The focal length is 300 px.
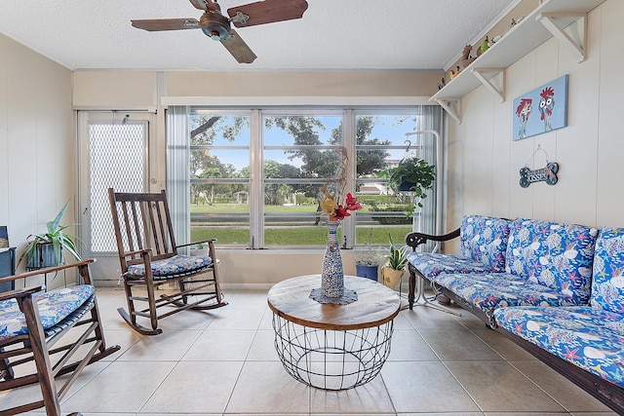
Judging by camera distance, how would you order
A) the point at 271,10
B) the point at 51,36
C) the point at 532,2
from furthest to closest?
1. the point at 51,36
2. the point at 532,2
3. the point at 271,10

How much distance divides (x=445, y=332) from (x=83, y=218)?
4133 mm

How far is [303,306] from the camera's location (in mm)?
1722

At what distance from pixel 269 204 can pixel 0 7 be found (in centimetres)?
285

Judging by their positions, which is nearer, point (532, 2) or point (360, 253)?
point (532, 2)

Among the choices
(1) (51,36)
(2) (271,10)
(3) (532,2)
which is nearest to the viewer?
(2) (271,10)

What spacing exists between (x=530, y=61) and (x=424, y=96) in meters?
1.32

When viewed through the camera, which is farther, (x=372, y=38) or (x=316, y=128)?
(x=316, y=128)

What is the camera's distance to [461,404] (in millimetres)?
1593

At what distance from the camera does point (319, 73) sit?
11.7 feet

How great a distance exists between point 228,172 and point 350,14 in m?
2.17

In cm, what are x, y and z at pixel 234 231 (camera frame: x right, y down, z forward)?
(-97, 29, 375)

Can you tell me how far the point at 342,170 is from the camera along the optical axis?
11.9 feet

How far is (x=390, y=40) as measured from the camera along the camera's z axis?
2.92m

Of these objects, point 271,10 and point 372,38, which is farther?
point 372,38

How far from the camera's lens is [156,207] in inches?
119

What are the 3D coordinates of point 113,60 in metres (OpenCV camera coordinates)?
(-2.23, -1.65, 3.35)

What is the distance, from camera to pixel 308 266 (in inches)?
143

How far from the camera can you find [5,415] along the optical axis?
4.53 ft

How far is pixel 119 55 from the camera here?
322cm

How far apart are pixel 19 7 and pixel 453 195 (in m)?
4.39

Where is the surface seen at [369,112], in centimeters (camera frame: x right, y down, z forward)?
(70, -117, 367)

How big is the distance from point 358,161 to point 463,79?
1.38 metres
